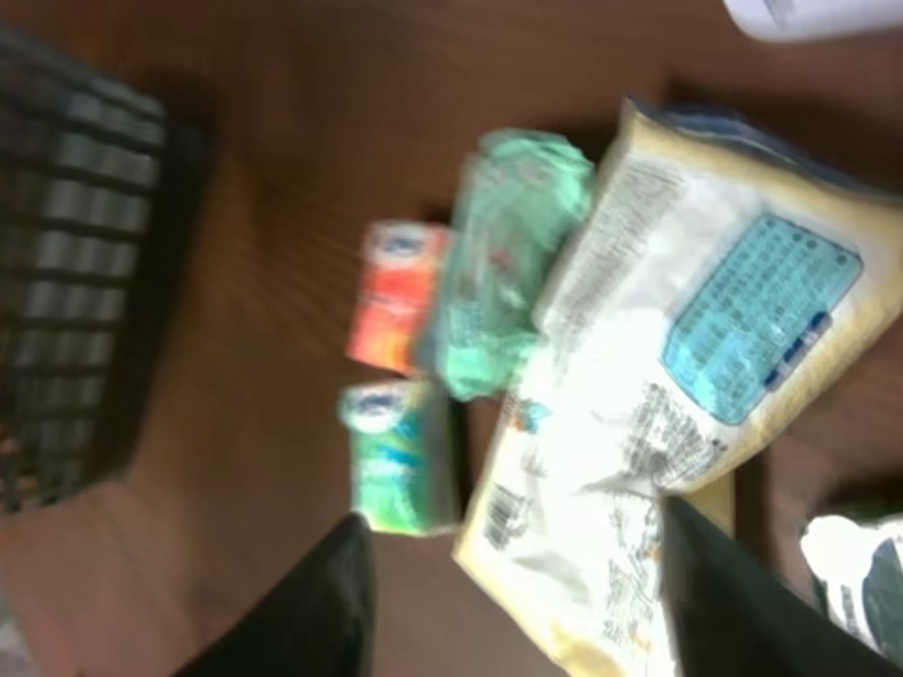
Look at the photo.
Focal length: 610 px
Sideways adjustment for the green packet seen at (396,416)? Left 4.8cm.
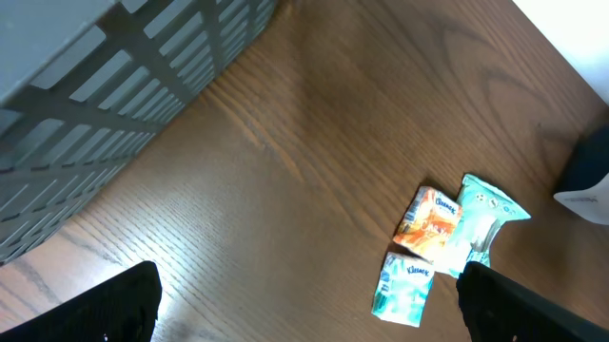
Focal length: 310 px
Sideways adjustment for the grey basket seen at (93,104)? Left 9.0cm.
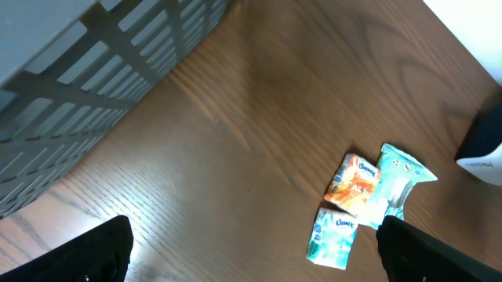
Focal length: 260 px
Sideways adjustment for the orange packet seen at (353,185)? Right 13.5cm.
